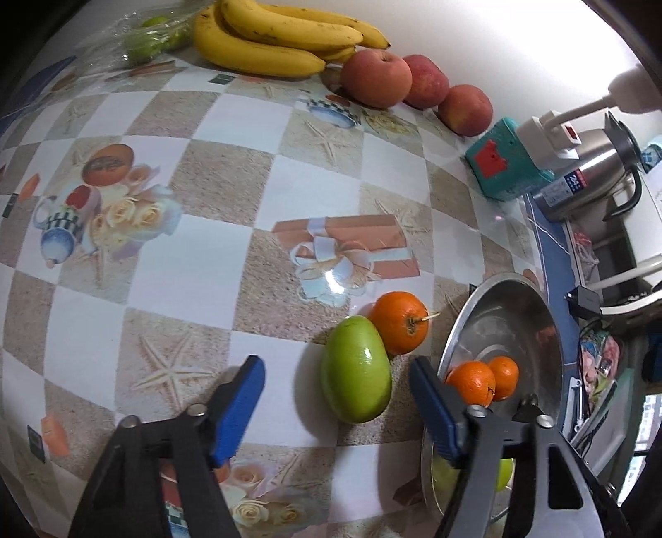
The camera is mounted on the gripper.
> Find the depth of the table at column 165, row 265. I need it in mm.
Depth: 119 mm.
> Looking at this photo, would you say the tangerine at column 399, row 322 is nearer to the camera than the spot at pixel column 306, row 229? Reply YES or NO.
YES
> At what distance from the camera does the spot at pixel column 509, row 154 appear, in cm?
Maybe 19.4 cm.
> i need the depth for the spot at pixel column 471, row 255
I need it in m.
About 0.205 m.
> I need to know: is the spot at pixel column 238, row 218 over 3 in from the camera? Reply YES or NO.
YES
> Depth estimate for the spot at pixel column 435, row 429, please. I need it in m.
It's roughly 0.077 m from the lens.
